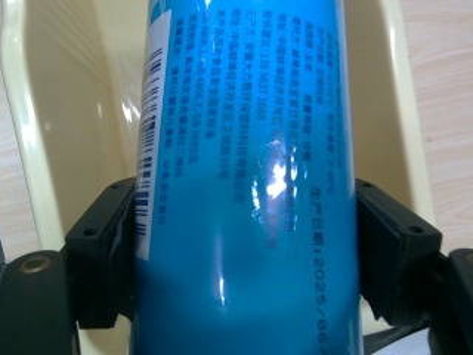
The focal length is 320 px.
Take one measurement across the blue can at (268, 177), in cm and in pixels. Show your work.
Real size ~ 5.2 cm
Endpoints: (138, 177), (352, 177)
Size in pixels = 352 - 138 = 214 px
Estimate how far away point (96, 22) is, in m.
0.265
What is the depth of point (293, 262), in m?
0.067
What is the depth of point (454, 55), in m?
0.305
